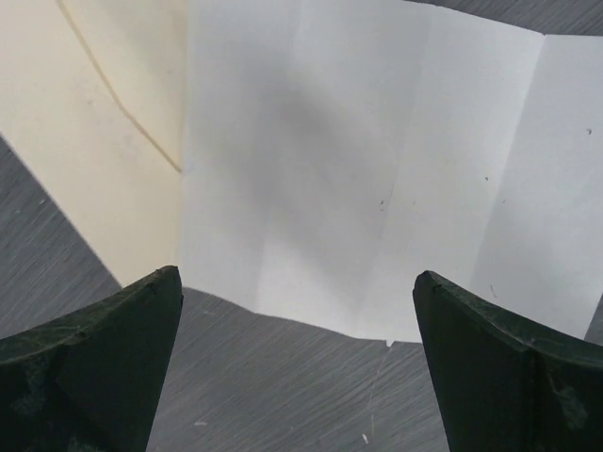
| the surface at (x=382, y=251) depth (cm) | 25 |
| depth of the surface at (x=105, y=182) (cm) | 27 |
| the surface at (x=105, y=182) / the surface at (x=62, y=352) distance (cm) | 21 |
